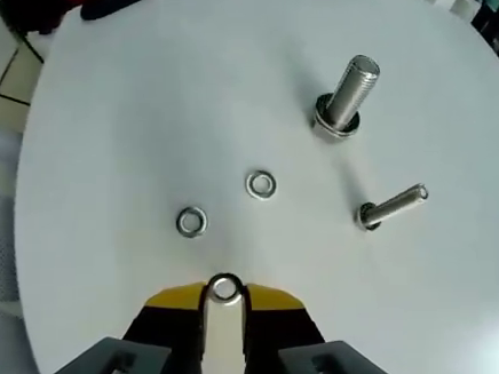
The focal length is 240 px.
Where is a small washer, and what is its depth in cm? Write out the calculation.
Location: (260, 181)
Edge pixels: (246, 185), (276, 185)
Span in pixels = 276 - 246 = 30 px
Real span ≈ 1.9 cm
Depth = focal length * real span / span in pixels = 240 * 1.9 / 30 = 15.2 cm
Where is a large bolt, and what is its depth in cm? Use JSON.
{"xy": [337, 109], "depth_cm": 13.9}
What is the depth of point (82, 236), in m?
0.148
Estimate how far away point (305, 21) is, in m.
0.223
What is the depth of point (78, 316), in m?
0.127
